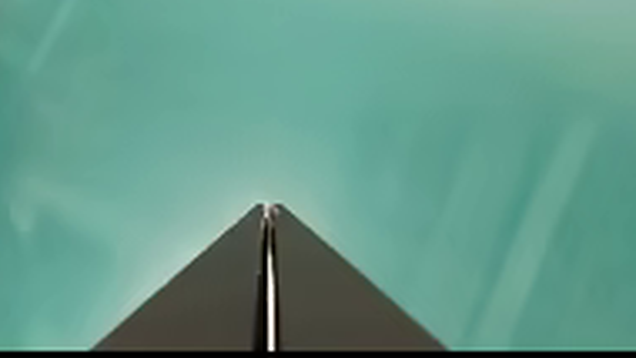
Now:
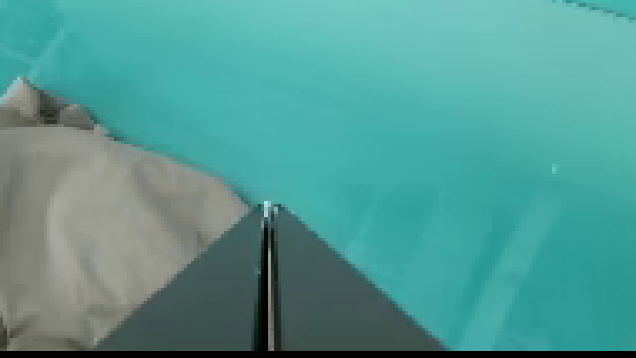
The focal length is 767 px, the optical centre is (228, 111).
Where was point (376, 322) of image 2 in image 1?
on the gripper
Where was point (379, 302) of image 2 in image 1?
on the gripper
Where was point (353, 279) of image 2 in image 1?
on the gripper
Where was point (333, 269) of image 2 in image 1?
on the gripper
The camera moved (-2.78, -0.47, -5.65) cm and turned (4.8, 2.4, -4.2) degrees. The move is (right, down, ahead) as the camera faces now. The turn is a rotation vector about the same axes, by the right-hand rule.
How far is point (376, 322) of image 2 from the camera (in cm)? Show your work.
Match in image 1: it moves with the camera, so can't triangulate
Depth by eye ≈ 11.5 cm
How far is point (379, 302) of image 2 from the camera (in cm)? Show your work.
Match in image 1: it moves with the camera, so can't triangulate
Depth by eye ≈ 11.9 cm
